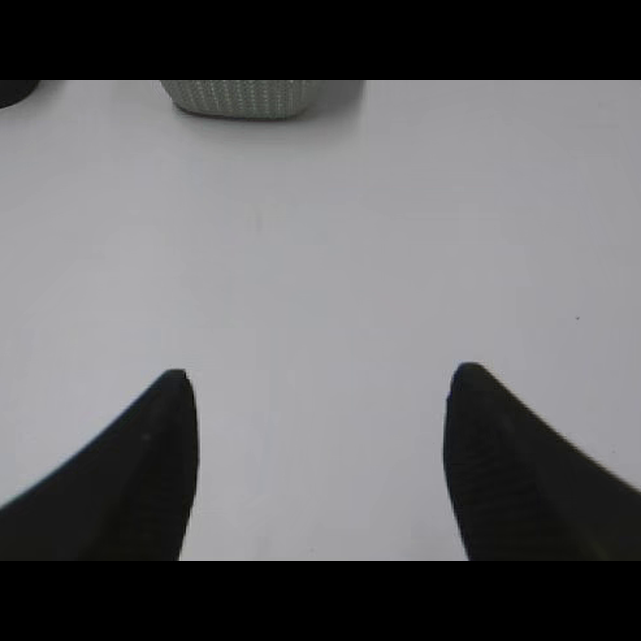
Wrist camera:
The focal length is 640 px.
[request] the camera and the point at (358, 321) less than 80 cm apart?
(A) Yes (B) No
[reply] A
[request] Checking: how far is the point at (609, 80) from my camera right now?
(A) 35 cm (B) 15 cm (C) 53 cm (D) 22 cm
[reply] C
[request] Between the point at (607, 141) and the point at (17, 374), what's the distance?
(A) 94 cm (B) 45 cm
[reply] B
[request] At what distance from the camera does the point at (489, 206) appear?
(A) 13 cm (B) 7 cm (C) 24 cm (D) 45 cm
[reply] D
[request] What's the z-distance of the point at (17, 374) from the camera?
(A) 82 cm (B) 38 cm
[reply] B
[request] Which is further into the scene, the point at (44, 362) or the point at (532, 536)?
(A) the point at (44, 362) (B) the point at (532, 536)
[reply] A
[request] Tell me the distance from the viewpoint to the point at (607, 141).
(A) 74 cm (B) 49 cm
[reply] B
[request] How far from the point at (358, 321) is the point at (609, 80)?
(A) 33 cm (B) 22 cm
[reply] A
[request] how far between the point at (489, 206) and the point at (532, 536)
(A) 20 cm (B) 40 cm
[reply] B
